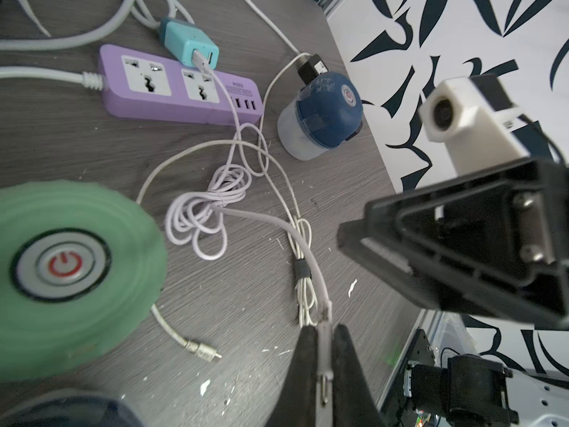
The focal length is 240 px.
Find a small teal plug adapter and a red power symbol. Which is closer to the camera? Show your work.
Small teal plug adapter: at (182, 37), depth ≈ 23.6 cm
Red power symbol: at (63, 255), depth ≈ 10.0 cm
Compare the depths: 10.0 < 23.6
Closer to the camera: red power symbol
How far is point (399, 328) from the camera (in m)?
0.45
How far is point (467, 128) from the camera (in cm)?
15.1
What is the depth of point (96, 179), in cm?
20.1
